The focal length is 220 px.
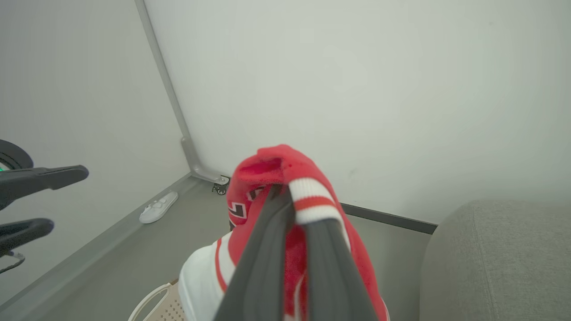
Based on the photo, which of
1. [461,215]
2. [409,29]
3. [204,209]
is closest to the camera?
[461,215]

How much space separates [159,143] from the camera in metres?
0.83

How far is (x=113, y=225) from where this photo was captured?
2.398 ft

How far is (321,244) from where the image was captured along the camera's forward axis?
0.06m

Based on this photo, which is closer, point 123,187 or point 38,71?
point 38,71

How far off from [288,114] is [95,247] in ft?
2.49

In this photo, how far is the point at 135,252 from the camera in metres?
0.73

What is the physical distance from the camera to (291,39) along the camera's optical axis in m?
0.56

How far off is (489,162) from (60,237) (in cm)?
114.3

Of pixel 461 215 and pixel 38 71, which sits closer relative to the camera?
pixel 461 215

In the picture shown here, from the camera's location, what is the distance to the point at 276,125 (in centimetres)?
72.0

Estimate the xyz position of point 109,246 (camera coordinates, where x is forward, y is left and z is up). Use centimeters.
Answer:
(73.7, 60.1, -30.0)

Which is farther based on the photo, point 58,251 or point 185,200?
point 185,200

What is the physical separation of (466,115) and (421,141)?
0.342 feet

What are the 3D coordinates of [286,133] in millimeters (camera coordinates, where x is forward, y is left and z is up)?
(718, -4, 80)

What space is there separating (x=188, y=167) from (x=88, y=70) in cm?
48.0

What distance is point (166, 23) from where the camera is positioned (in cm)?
71.2

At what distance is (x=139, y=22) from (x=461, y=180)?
105.7 cm

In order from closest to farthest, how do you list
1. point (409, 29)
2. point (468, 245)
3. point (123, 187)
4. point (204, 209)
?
point (468, 245) → point (409, 29) → point (123, 187) → point (204, 209)

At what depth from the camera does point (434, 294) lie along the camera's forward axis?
1.129ft

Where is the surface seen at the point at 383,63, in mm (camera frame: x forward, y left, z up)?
(493, -221, 214)

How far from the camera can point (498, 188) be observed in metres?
0.52

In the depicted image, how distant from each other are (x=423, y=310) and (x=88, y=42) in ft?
3.33
